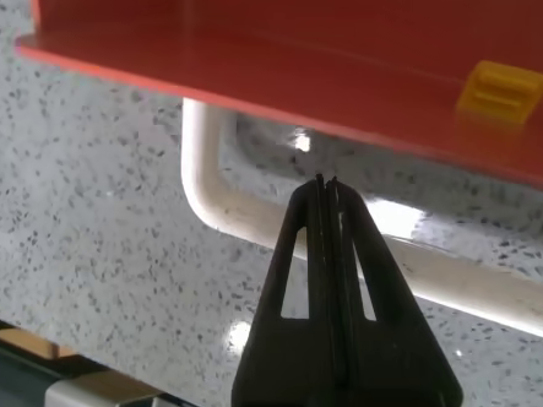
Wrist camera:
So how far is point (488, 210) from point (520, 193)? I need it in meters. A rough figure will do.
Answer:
It comes to 0.01 m.
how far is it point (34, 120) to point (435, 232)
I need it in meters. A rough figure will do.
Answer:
Straight line: 0.17 m.
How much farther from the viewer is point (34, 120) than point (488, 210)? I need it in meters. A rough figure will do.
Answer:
Something like 0.04 m.
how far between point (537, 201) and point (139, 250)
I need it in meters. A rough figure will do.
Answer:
Looks like 0.17 m.
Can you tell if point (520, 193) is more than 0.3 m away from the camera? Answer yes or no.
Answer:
no
